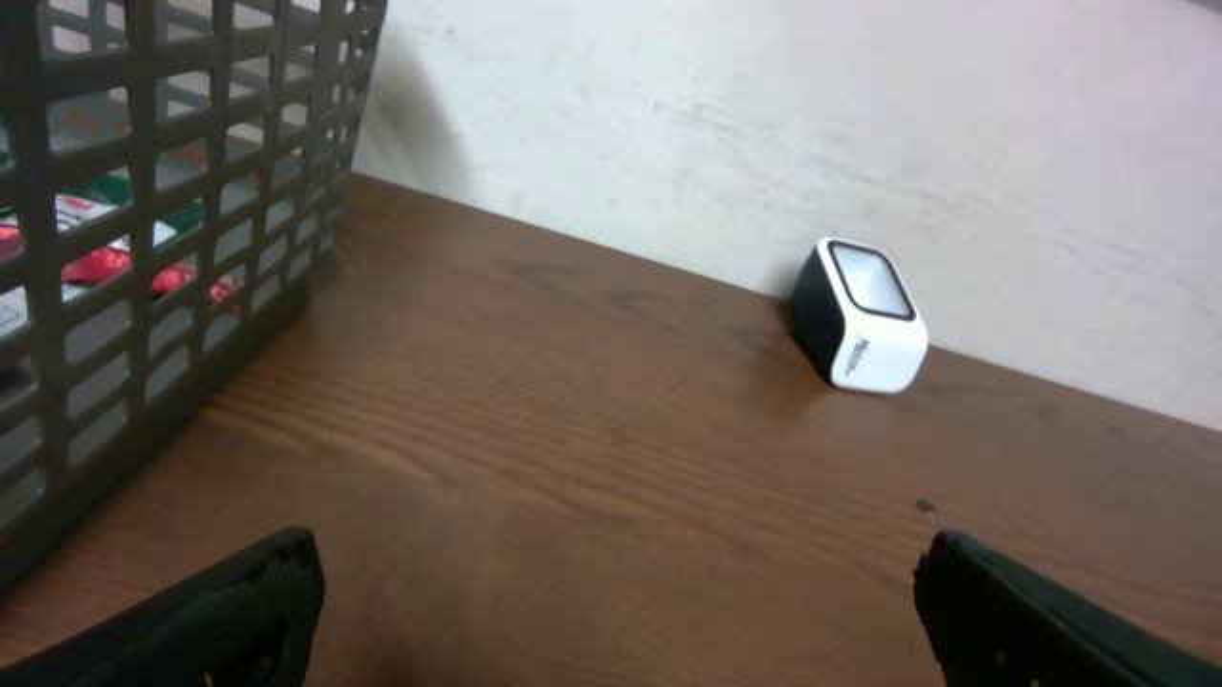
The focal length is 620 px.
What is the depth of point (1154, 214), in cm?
58.8
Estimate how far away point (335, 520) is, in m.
0.28
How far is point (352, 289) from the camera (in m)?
0.43
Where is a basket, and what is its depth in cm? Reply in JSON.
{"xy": [193, 229], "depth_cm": 22.8}
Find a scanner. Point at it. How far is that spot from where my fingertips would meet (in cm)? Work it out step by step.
Where the fingertips would meet: pixel (608, 563), depth ≈ 9.5 cm
Scanner: pixel (863, 315), depth ≈ 50.2 cm
Ahead = object depth - fingertip depth = 50.2 - 9.5 = 40.7 cm
Right of the fingertips ≈ 20.3 cm
Down from the fingertips ≈ -5.7 cm
Distance = √(ahead² + right² + down²) = √(40.7² + 20.3² + (-5.7)²) = 45.8 cm
